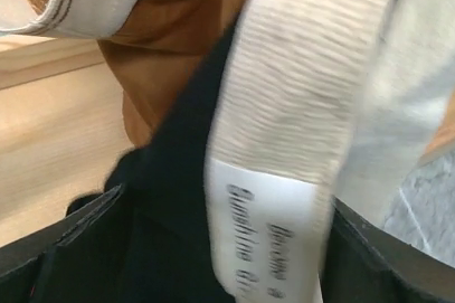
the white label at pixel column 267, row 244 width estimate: 3.4 centimetres
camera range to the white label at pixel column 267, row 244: 12.9 centimetres
